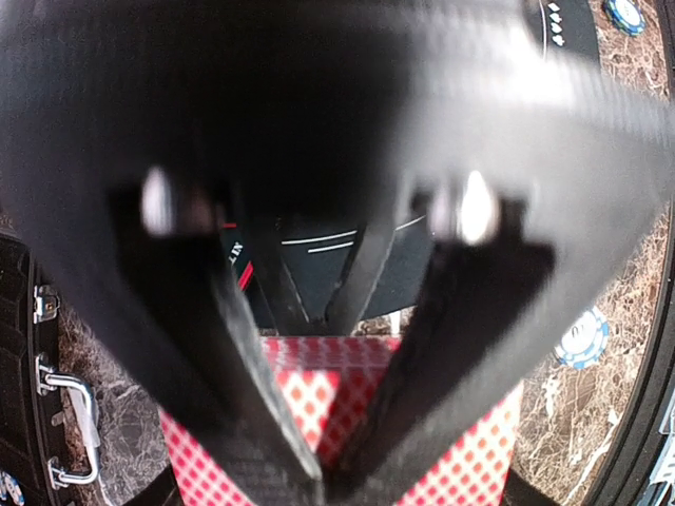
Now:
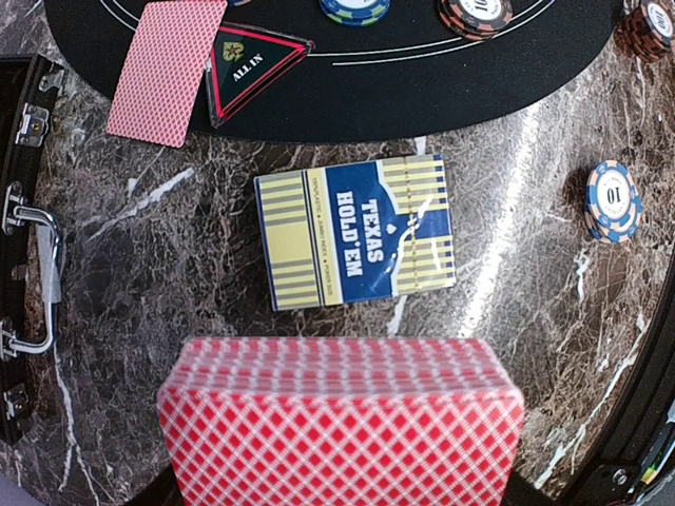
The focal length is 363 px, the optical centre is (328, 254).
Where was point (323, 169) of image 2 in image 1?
hidden
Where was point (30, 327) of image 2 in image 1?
[73, 458]
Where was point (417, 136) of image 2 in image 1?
[391, 312]
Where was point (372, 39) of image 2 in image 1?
[343, 220]
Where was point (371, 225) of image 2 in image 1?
hidden
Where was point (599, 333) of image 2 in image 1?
[570, 436]
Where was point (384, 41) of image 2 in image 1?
[355, 220]
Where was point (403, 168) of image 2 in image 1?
hidden
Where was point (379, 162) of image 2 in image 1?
hidden
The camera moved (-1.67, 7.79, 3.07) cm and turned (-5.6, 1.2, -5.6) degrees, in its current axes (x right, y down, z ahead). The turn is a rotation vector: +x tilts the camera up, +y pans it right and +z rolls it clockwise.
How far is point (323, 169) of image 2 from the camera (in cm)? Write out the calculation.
In image 1: hidden, so can't triangulate
Depth ≈ 16.4 cm
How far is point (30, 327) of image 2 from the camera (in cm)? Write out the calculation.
In image 1: (73, 458)
Lens distortion: too large to triangulate
Depth ≈ 20.5 cm
